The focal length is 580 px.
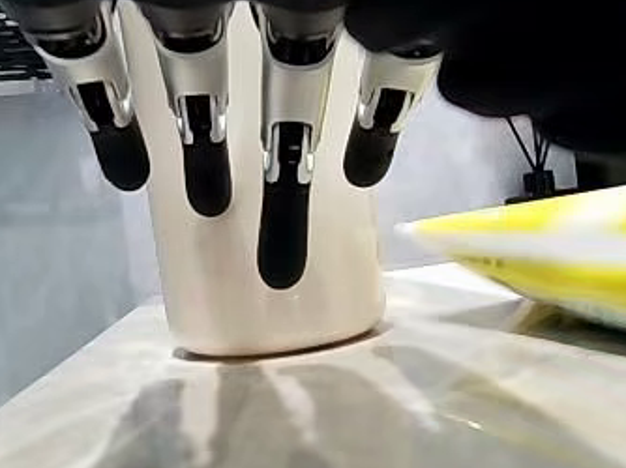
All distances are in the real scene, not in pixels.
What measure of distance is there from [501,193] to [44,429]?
1.519ft

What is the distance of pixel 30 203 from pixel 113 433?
39.3 cm

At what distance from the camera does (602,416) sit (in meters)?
0.120

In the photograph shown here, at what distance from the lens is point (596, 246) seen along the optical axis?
0.567ft

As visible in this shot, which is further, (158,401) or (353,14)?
(158,401)

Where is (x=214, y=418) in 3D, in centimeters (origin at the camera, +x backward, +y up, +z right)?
(-14.2, -4.6, -2.5)

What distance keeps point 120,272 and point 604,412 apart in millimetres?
423

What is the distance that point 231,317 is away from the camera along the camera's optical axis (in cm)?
18.8

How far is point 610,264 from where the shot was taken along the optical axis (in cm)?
16.7

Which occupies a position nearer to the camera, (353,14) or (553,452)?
(353,14)

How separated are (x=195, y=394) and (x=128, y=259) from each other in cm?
34.0

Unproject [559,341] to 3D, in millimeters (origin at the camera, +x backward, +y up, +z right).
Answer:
(-188, -34, 77)

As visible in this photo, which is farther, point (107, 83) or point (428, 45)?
point (107, 83)

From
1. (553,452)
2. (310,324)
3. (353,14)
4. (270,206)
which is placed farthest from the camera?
(310,324)

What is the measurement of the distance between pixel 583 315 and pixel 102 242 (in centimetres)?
39.6

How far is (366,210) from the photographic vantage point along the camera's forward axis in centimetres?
20.8

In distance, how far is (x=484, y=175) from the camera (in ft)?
1.757

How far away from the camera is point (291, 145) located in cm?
13.6

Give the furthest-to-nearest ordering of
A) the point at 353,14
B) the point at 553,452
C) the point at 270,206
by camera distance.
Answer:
the point at 270,206 → the point at 553,452 → the point at 353,14

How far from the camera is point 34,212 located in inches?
18.82

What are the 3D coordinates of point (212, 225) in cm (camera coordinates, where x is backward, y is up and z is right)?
(-19.1, 0.3, -3.4)

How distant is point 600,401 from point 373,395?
0.162 ft

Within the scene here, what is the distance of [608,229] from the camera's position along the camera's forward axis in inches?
6.84
